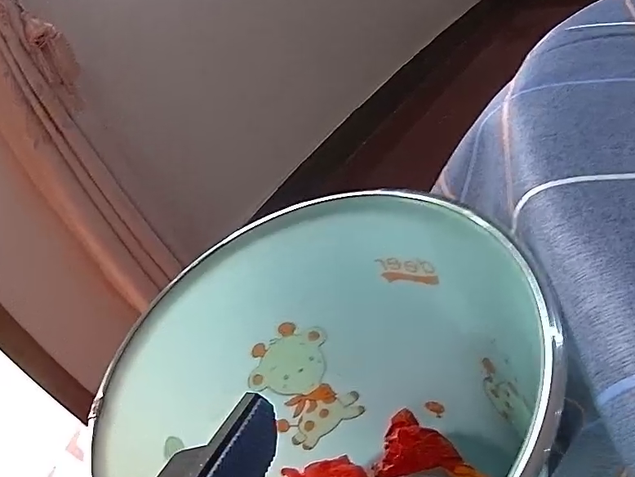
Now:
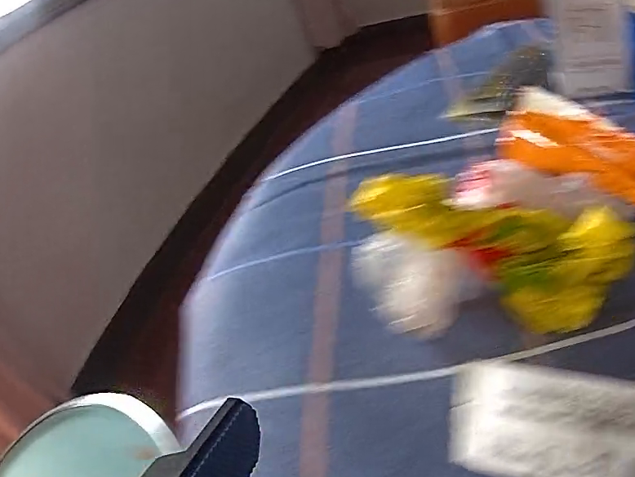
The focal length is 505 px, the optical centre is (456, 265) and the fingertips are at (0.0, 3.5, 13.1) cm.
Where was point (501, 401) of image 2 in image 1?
out of view
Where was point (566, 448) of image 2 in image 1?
out of view
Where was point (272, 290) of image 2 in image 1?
[609, 103]
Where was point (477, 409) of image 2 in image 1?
out of view
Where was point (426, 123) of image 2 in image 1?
out of view
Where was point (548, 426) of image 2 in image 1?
out of view
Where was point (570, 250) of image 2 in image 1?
out of view
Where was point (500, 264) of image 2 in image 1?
out of view
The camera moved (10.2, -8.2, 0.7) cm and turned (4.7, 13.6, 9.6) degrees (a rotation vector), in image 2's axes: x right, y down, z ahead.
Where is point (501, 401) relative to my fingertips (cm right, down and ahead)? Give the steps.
Match in image 1: out of view, so can't triangulate
Estimated depth ≈ 15.6 cm
Right of the camera = (x - centre x) · depth / focal length = (501 - 456) · 15.6 / 505 = 1.4 cm
Down from the camera = (y - centre y) · depth / focal length = (401 - 265) · 15.6 / 505 = 4.2 cm
From the fingertips = (right, down, depth) - fingertips = (1.4, 4.2, 15.6) - (0.0, 3.5, 13.1) = (1.4, 0.7, 2.5) cm
Would the fingertips close on that exact spot? no
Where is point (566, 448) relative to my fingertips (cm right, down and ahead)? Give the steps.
Match in image 1: out of view, so can't triangulate
Estimated depth ≈ 14.4 cm
Right of the camera ≈ 3.4 cm
Down from the camera ≈ 5.6 cm
From the fingertips = (right, down, depth) - fingertips = (3.4, 5.6, 14.4) - (0.0, 3.5, 13.1) = (3.4, 2.1, 1.3) cm
Would the fingertips close on that exact spot? no
